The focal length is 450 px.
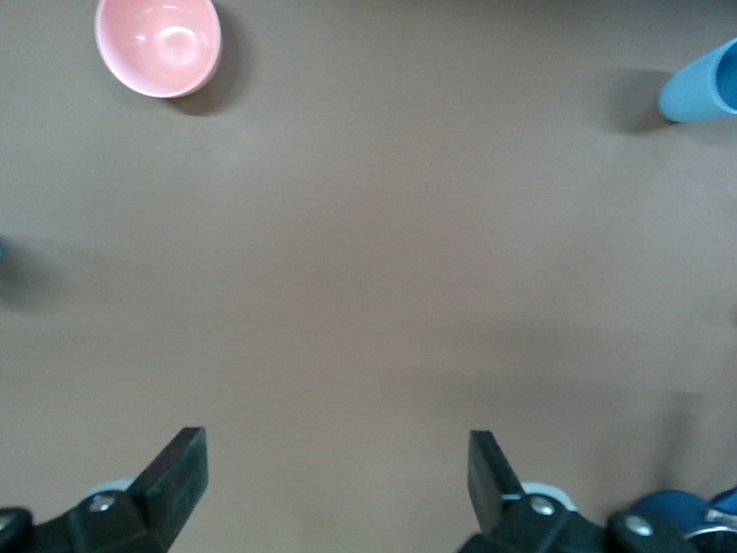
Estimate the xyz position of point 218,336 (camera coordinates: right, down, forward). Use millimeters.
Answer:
(-208, 80, 604)

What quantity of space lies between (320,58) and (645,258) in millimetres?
493

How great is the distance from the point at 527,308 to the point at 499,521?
1.722 feet

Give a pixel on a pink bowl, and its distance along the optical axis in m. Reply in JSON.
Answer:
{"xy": [156, 45], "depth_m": 0.531}

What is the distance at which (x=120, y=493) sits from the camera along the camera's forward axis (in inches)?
4.27

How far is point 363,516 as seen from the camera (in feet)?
2.144

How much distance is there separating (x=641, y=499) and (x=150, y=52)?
0.899 meters

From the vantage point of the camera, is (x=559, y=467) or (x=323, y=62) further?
(x=559, y=467)

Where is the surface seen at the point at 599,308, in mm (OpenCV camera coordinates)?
(308, 40, 599)

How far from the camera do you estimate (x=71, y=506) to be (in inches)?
25.49

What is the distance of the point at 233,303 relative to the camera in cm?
59.6

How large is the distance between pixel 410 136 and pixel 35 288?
537 millimetres

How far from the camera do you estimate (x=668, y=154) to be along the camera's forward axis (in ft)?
1.854

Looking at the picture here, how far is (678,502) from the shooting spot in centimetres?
62.3

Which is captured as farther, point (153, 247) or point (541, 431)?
point (541, 431)

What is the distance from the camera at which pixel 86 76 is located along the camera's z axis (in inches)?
21.51

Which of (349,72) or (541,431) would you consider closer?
(349,72)

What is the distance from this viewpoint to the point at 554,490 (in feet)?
2.116
